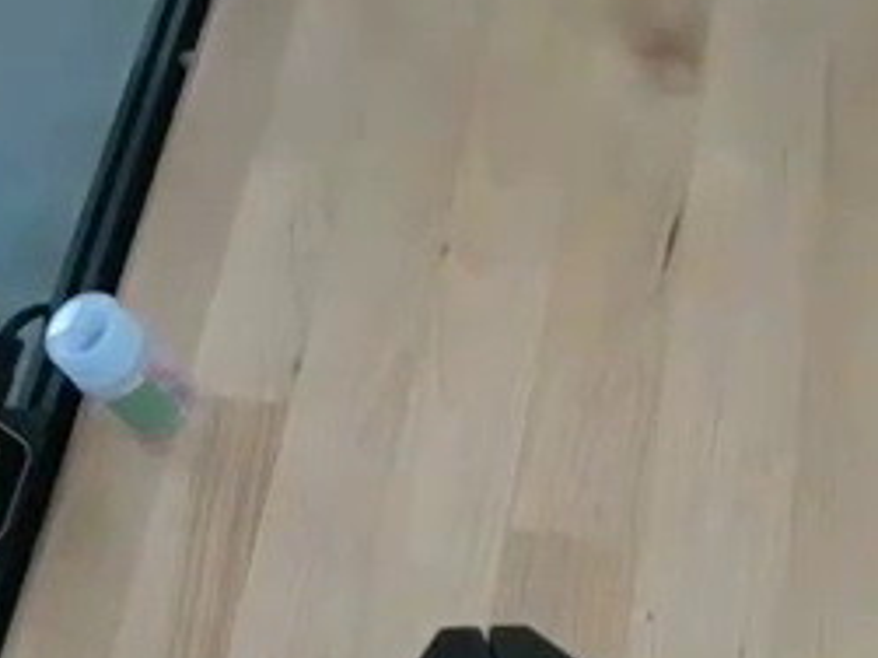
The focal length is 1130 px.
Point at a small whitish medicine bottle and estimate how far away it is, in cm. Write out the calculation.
Position in the image: (96, 337)
Edges: (60, 307), (176, 423)
Apparent size = √((176 − 60)² + (423 − 307)²) = 164 px
Physical size ≈ 6.5 cm
Distance from the camera = focal length × physical size ÷ apparent size = 1130 × 6.5 ÷ 164 = 44.8 cm
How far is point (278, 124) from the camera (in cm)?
51.1
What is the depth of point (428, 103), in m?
0.491
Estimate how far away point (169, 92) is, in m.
0.540
